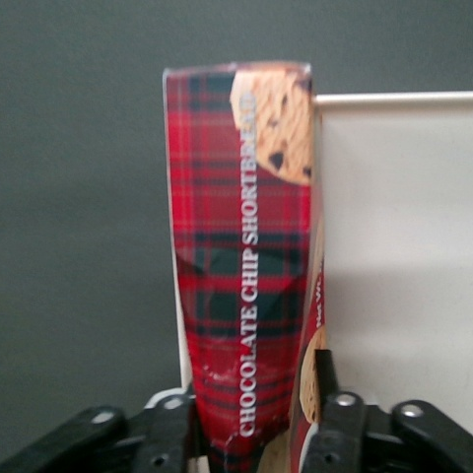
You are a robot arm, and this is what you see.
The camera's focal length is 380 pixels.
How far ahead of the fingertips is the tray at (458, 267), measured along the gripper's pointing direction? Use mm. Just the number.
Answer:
31
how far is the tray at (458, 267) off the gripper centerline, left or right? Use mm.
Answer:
94 to the right
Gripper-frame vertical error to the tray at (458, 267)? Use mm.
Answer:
35 up
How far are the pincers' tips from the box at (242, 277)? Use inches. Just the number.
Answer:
3
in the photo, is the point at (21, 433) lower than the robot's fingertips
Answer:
yes
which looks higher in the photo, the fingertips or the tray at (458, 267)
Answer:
the tray at (458, 267)
